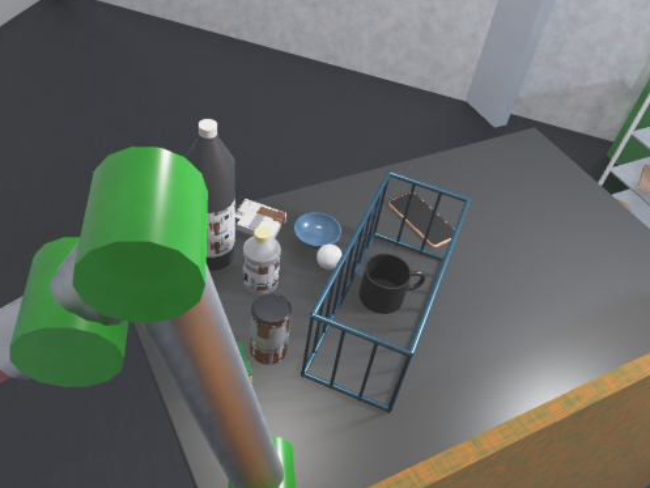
Could you work out the distance between the bowl at pixel (317, 230) and the can at pixel (270, 329)?
(A) 0.7 feet
(B) 0.2 feet
(C) 1.2 feet
(D) 0.4 feet
-> C
Which of the phone at pixel (421, 219) and the spot at (84, 378) is the camera farther from?
(A) the spot at (84, 378)
(B) the phone at pixel (421, 219)
-> B
Is the bowl at pixel (317, 230) out past 2.4 feet from the camera?
(A) Yes
(B) No
-> A
Pick the nearer of the can at pixel (270, 329) and the ball at pixel (328, 257).
(A) the can
(B) the ball
-> A
Need depth of the spot at (94, 182) from the camera.
(A) 1.5 feet
(B) 0.7 feet
-> A
Hey, which is nearer the camera, the spot at (587, 213) or the spot at (225, 246)?
(A) the spot at (587, 213)
(B) the spot at (225, 246)
-> B
